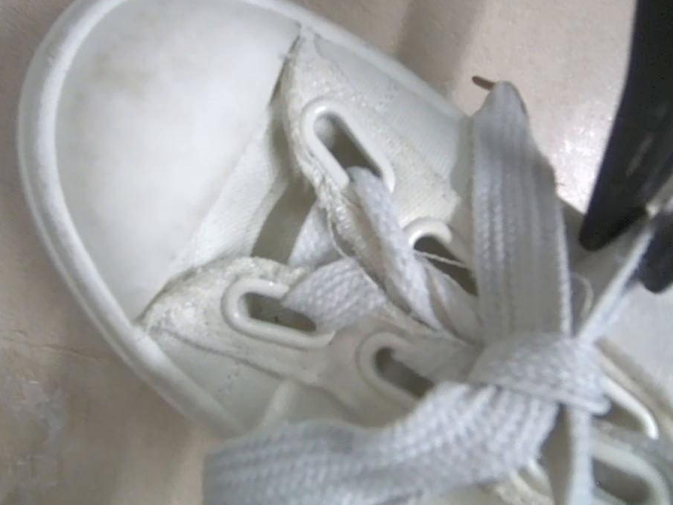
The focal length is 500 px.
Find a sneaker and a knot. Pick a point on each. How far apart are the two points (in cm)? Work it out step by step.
Sneaker: at (308, 241), depth ≈ 10.6 cm
Knot: at (547, 365), depth ≈ 7.9 cm
Gap across the image ≈ 4.3 cm
Depth gap = 10.6 - 7.9 = 2.7 cm
Straight-line distance = √(gap across the image² + depth gap²) = √(4.3² + 2.7²) = 5.1 cm
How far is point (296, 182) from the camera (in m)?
0.107
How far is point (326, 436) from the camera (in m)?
0.079
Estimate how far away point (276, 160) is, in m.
0.106
